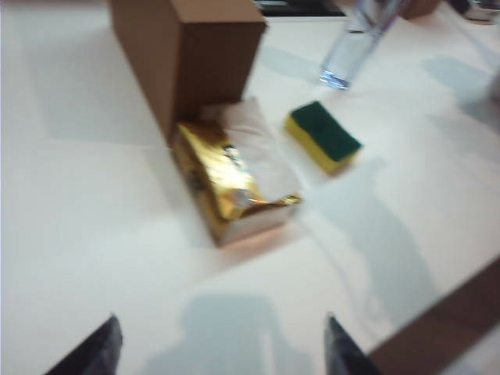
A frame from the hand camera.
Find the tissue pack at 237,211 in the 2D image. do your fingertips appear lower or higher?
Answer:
Lower.
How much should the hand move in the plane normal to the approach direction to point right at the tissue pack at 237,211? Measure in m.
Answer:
0.013 left, then 0.116 down
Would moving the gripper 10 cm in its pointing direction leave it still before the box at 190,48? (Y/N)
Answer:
Y.
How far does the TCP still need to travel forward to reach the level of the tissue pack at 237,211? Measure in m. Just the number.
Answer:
0.239
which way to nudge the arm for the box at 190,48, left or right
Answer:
left
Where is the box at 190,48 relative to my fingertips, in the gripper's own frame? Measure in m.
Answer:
0.056 left, then 0.032 up, then 0.290 forward
